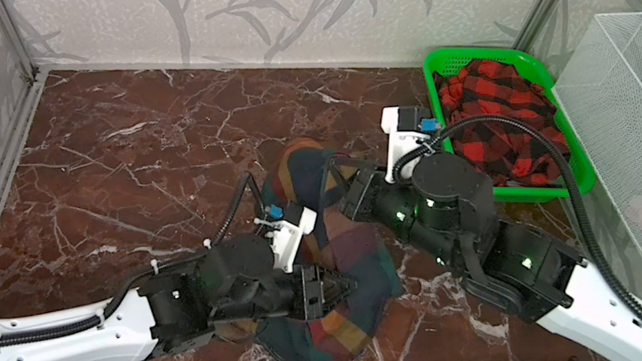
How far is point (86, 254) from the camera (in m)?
0.942
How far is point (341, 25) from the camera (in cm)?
120.8
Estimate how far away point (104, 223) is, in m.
0.987
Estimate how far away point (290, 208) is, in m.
0.678
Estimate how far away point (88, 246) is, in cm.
95.1
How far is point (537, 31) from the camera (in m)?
1.166
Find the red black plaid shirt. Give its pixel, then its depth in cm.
(469, 92), 110.4 cm
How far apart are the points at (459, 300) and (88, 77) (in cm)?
94.1
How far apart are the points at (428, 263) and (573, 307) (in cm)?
49.3
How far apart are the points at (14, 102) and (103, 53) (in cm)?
24.6
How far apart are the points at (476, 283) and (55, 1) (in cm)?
101.1
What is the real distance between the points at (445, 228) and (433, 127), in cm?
12.7
